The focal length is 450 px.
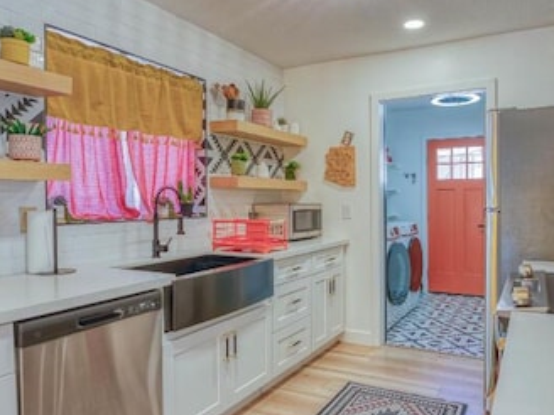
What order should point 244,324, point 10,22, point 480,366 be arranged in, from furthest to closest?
1. point 480,366
2. point 244,324
3. point 10,22

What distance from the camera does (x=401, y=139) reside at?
19.0 feet

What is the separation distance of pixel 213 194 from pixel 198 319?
1.26 metres

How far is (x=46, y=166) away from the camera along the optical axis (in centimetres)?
200

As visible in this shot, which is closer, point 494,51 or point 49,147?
point 49,147

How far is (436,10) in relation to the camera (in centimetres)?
284

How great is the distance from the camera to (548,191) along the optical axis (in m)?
2.50

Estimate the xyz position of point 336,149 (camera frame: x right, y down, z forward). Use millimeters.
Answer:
(529, -499, 3855)

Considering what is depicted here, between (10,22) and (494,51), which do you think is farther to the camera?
(494,51)

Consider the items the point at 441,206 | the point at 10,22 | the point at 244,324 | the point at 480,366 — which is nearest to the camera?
the point at 10,22

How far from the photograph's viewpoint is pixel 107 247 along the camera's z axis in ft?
8.40

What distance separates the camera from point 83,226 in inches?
96.3

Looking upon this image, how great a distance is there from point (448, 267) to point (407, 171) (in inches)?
52.3

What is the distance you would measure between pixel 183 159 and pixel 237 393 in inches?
58.7

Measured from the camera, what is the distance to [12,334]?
1516 millimetres

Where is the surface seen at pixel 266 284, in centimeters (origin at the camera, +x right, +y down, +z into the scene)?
(-5, 46, 270)

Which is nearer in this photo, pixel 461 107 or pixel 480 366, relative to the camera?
pixel 480 366

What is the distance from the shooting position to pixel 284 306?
117 inches

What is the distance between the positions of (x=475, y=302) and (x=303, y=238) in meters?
2.74

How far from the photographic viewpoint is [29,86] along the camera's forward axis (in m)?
1.97

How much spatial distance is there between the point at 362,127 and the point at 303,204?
2.76 feet

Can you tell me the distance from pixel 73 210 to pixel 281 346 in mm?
1490

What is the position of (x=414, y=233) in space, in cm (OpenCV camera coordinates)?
(162, 31, 517)
